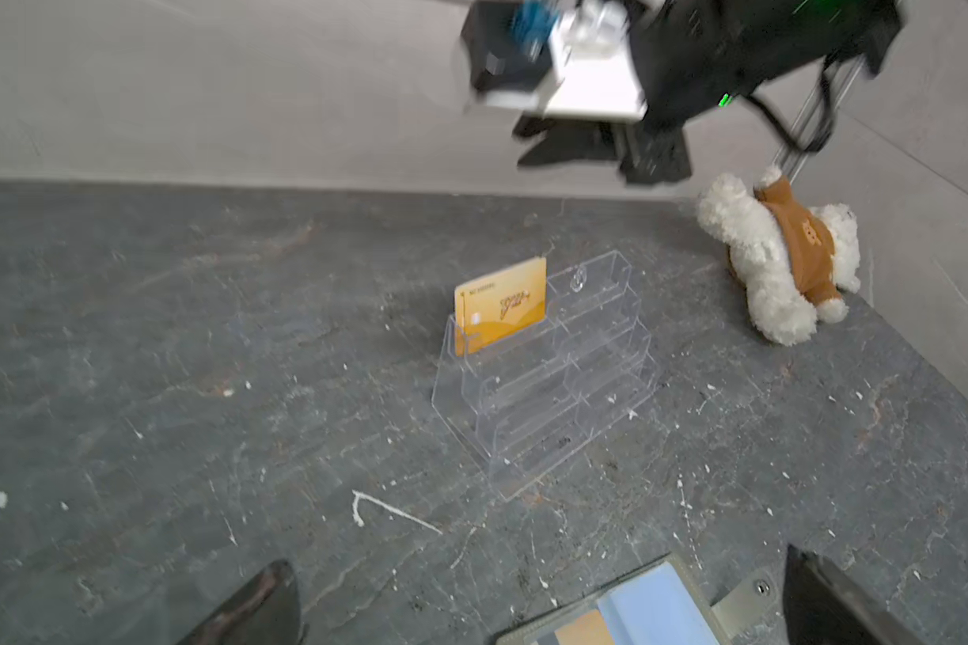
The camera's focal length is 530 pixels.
How far away does the gold card sit from the point where this was shot (centimetres)? around 42.3 cm
which way to nudge the arm for the gold card, left or right left
